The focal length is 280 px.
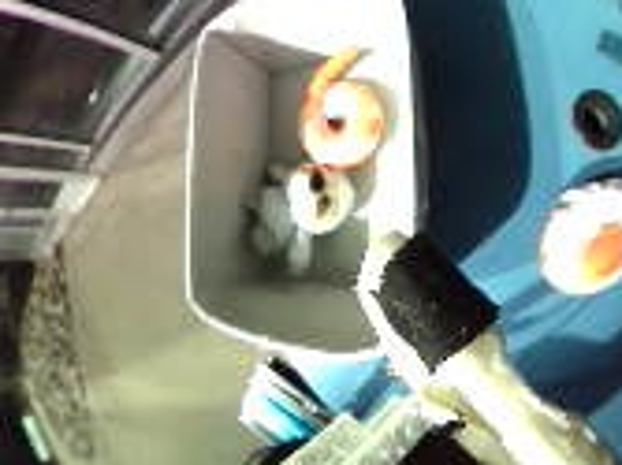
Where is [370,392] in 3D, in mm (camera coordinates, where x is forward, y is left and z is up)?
(384, -88, -234)

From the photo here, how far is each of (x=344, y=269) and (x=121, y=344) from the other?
2875 mm

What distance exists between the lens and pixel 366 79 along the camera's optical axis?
0.337 m

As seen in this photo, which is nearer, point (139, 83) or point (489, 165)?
point (489, 165)

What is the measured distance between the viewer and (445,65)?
0.296 m

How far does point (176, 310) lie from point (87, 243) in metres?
1.733

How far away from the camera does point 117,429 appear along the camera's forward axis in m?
2.781

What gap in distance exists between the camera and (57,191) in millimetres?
2189

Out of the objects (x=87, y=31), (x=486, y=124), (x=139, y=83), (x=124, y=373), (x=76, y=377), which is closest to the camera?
(x=486, y=124)

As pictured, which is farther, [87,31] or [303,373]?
[87,31]

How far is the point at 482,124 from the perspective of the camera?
28.6 cm

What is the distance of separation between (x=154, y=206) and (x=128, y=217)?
1.411ft

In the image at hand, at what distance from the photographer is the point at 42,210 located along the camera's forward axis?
7.464 feet

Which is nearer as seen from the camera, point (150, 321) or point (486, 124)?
point (486, 124)

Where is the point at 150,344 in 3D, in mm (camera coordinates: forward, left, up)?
(2014, 1265, -927)

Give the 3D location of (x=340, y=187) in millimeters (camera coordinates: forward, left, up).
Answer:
(327, -35, 52)

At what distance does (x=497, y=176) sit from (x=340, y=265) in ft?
0.735

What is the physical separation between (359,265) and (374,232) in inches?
1.90

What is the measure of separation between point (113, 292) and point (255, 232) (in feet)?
8.766

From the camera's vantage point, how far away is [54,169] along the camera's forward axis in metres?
1.835

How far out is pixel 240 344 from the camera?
1.531 m

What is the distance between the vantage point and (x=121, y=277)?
7.120 ft

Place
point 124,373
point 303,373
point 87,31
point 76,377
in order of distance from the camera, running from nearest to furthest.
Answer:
point 303,373 → point 87,31 → point 124,373 → point 76,377
